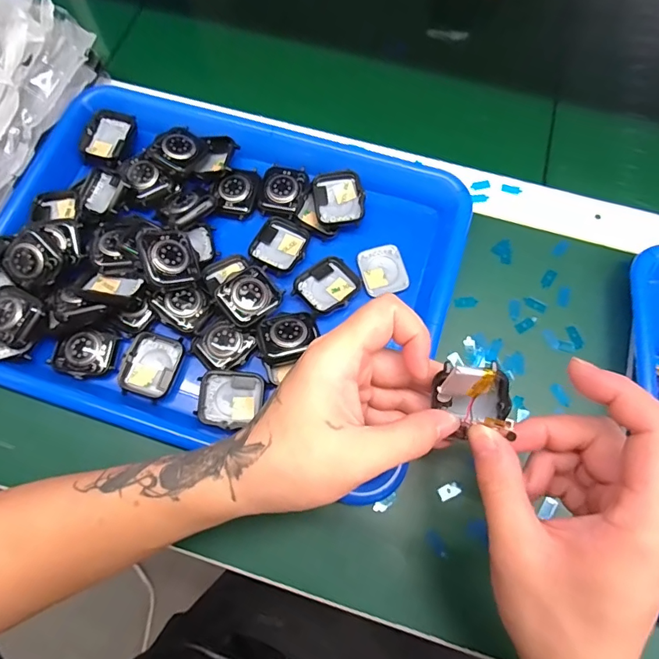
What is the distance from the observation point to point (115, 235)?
1.075 feet

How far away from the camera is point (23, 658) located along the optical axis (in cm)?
82.7

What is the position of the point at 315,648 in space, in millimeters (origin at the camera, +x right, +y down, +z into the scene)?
(-11, 254, 356)

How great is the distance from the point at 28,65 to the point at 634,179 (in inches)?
18.90

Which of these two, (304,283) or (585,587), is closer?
(585,587)

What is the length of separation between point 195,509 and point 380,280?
0.660 ft

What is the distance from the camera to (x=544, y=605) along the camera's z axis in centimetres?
18.5

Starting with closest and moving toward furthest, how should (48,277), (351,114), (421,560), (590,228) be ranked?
(421,560) < (48,277) < (590,228) < (351,114)

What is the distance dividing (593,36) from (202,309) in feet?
1.474

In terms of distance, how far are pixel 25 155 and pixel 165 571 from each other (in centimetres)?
86.8

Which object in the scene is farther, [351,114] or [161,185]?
[351,114]

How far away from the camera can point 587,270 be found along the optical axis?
13.67 inches

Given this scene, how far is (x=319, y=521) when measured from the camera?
29.7cm

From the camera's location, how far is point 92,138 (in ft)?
1.195

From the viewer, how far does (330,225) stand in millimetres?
340

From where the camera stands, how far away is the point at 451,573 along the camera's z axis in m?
0.283

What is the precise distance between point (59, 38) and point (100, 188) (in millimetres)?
112

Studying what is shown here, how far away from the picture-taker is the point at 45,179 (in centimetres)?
34.7

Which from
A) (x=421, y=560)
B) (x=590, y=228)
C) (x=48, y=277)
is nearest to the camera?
(x=421, y=560)

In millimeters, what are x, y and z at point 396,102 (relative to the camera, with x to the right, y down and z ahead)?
(86, -291, 573)

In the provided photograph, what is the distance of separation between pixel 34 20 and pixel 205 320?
245mm

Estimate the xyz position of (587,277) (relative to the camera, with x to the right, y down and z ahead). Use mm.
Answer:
(199, -40, 346)

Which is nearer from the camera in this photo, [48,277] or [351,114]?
[48,277]
